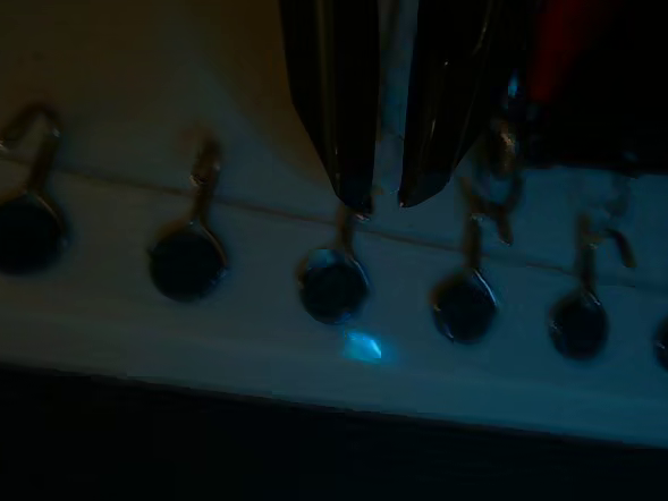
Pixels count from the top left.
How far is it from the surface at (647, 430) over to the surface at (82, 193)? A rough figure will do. 190 millimeters.
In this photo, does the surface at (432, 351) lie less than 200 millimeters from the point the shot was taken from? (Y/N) Y.
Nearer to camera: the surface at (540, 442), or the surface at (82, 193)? The surface at (82, 193).
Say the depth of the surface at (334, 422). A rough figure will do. 131 millimeters.
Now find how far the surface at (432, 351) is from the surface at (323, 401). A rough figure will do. 35 millimeters.
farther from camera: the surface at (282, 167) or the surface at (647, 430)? The surface at (647, 430).
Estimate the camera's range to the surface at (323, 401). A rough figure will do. 130 millimeters.
